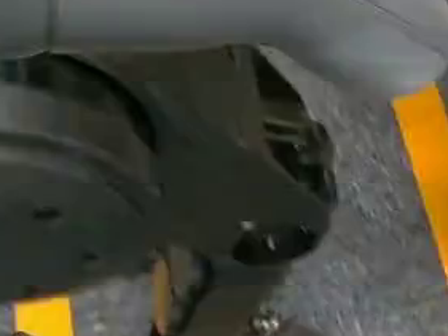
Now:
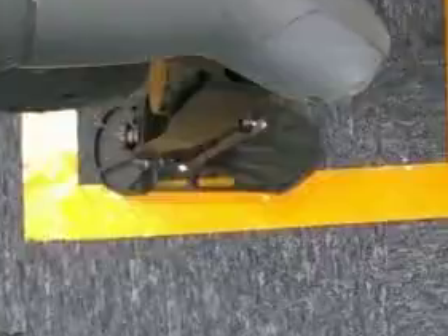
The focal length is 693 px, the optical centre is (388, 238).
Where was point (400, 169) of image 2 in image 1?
out of view
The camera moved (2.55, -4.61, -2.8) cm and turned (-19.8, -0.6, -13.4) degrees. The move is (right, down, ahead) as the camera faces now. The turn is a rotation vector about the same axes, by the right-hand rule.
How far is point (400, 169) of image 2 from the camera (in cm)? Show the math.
In image 1: out of view, so can't triangulate
Estimated depth: about 77.2 cm
